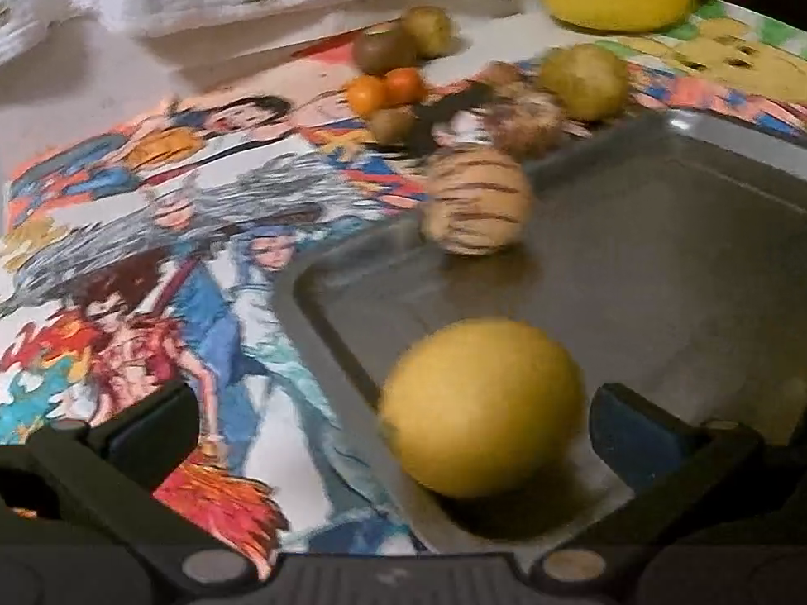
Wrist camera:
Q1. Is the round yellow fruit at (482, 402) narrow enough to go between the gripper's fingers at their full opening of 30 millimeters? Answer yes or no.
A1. no

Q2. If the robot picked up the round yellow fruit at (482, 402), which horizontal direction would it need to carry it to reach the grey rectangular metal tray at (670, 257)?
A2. right

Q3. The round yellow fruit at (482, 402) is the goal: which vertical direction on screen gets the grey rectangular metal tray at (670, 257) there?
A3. down

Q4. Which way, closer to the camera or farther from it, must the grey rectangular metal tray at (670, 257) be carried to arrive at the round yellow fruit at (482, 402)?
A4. closer

